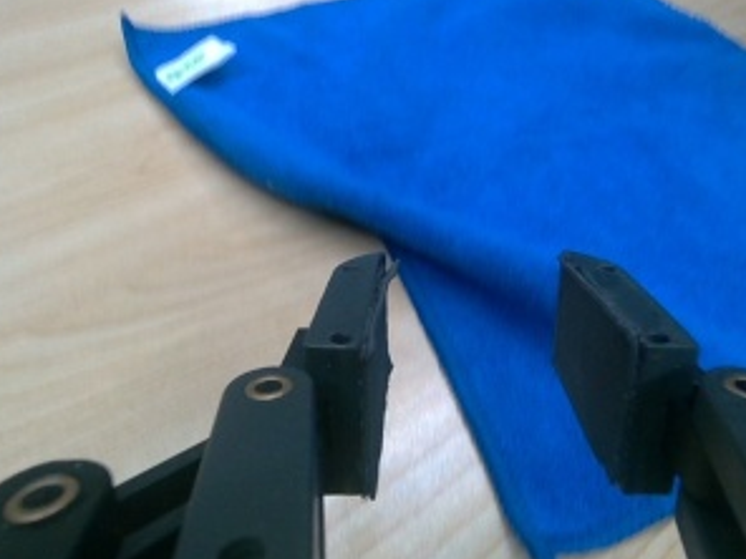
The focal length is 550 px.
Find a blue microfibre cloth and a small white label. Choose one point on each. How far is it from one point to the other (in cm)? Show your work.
Blue microfibre cloth: pixel (495, 109), depth ≈ 25.6 cm
Small white label: pixel (210, 54), depth ≈ 24.7 cm
Gap in the image plane ≈ 13.2 cm
Depth gap = 25.6 - 24.7 = 0.9 cm
Straight-line distance = √(gap in the image plane² + depth gap²) = √(13.2² + 0.9²) = 13.2 cm
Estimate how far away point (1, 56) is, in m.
0.246
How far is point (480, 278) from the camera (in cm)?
18.8
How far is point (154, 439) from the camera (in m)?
0.153
